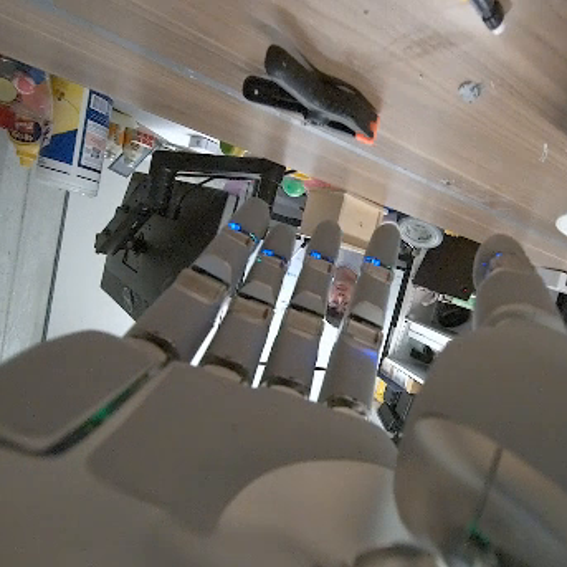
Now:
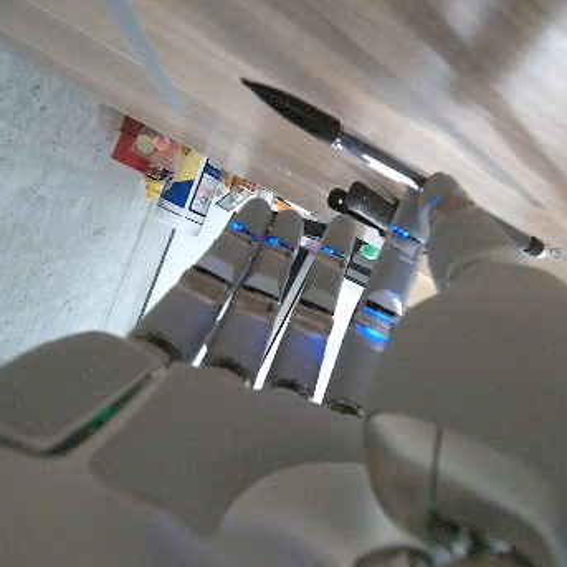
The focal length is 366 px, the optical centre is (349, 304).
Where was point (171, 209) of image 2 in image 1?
[55, 167]
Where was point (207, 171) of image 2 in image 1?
[91, 117]
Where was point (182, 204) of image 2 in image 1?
[69, 159]
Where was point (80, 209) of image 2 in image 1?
out of view
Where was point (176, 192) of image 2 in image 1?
[57, 146]
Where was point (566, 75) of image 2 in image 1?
out of view
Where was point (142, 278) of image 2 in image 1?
[40, 267]
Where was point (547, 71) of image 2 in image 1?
out of view
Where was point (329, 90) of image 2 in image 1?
out of view
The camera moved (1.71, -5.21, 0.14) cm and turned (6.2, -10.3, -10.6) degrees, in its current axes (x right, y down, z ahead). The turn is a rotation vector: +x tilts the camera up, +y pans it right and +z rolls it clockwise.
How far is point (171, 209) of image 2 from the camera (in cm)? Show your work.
Same point in image 1: (55, 167)
Lens distortion: small, but non-square pixels can throw off triangulation
Depth by eye ≈ 83.3 cm
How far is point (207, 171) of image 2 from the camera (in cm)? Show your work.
Same point in image 1: (91, 117)
Lens distortion: small, but non-square pixels can throw off triangulation
Depth by eye ≈ 84.5 cm
